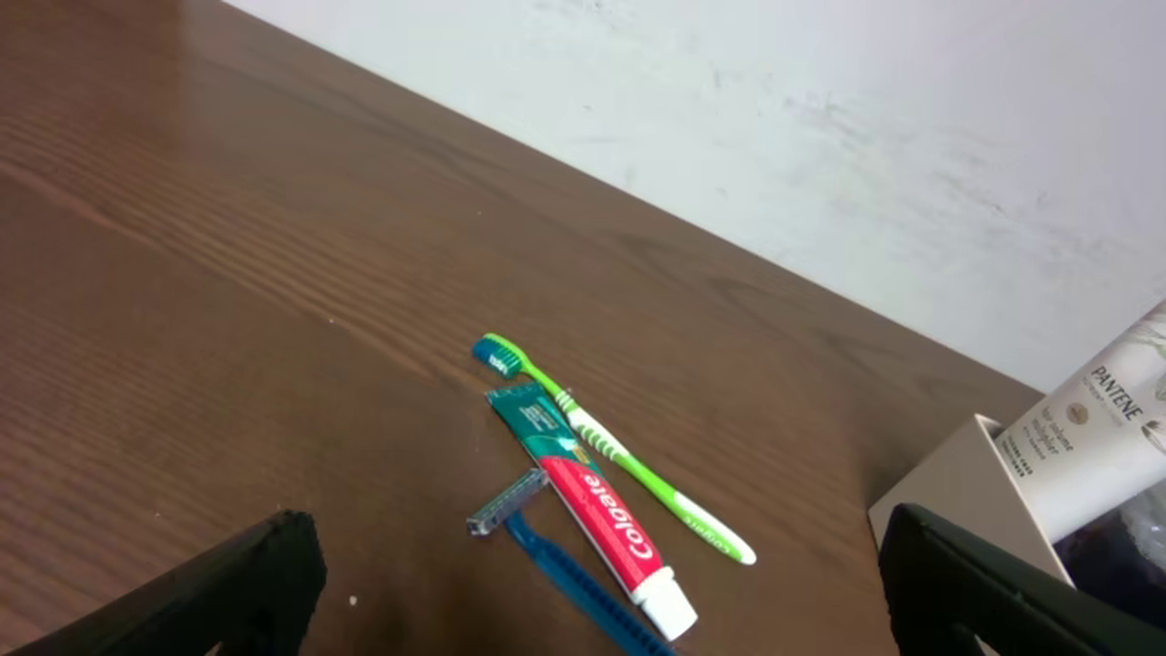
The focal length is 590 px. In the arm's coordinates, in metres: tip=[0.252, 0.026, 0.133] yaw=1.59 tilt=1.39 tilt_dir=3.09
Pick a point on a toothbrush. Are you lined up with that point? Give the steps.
Toothbrush: pixel (496, 348)
Going straight down, the gripper lands: below the image
Gap right in the image ≈ -0.001 m
Gap up in the image ≈ 0.203 m
Image right, in the arm's axes = (cos(yaw), sin(yaw)) = (cos(1.59), sin(1.59)) = (-0.019, 1.000)
Image up, in the arm's axes = (-sin(yaw), cos(yaw)) = (-1.000, -0.019)
Move = gap right × image right + gap up × image up = -0.001 × (-0.019, 1.000) + 0.203 × (-1.000, -0.019) = (-0.203, -0.005) m
Goal = tip + move = (0.252, 0.026) + (-0.203, -0.005) = (0.049, 0.021) m
Distance to move = √((-0.203)² + (-0.005)²) = 0.203 m
Lined up (within 0.02 m)? 0.203 ≥ 0.02, so no
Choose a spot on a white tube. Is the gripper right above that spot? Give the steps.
White tube: pixel (1083, 447)
Going straight down, the gripper lands: below the image
Gap right in the image ≈ 0.242 m
Gap up in the image ≈ 0.118 m
Image right, in the arm's axes = (cos(yaw), sin(yaw)) = (cos(1.59), sin(1.59)) = (-0.019, 1.000)
Image up, in the arm's axes = (-sin(yaw), cos(yaw)) = (-1.000, -0.019)
Move = gap right × image right + gap up × image up = 0.242 × (-0.019, 1.000) + 0.118 × (-1.000, -0.019) = (-0.123, 0.240) m
Goal = tip + move = (0.252, 0.026) + (-0.123, 0.240) = (0.129, 0.266) m
Distance to move = √((-0.123)² + 0.240²) = 0.270 m
Lined up (within 0.02 m)? 0.270 ≥ 0.02, so no
